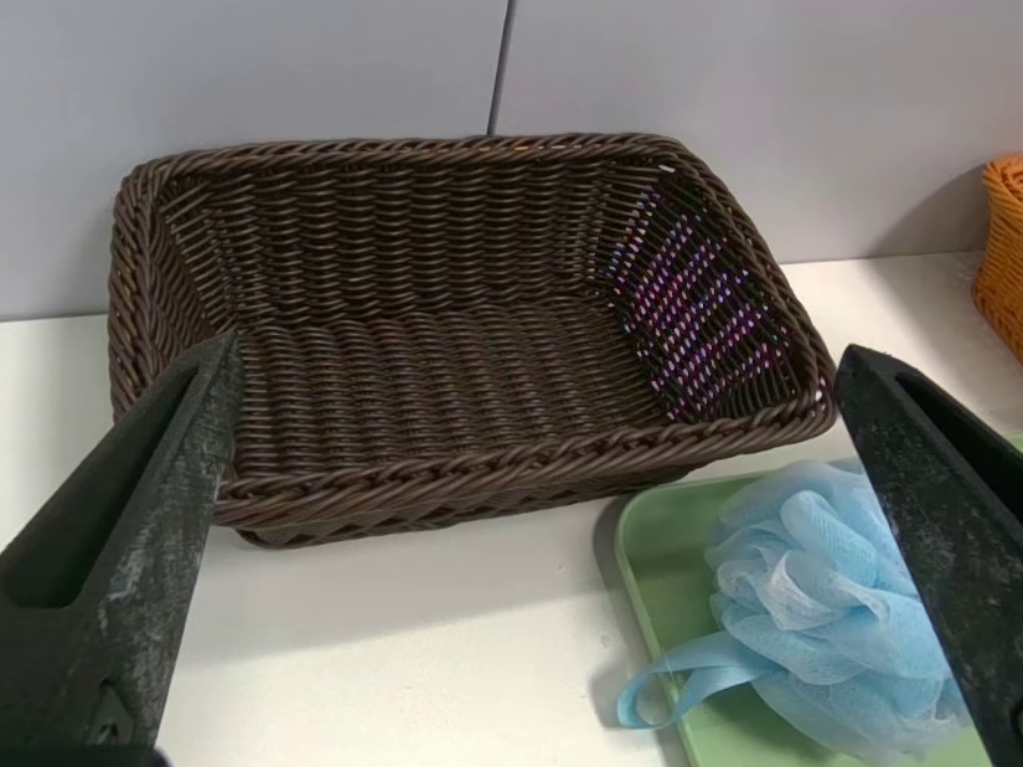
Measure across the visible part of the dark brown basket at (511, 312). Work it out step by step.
Actual span ≈ 29.7 cm
Edges: (111, 365), (783, 279)
Apparent span = √((783 - 111)² + (365 - 279)²) = 677 px
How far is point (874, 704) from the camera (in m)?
0.291
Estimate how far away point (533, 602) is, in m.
0.369
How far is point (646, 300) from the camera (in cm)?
45.7
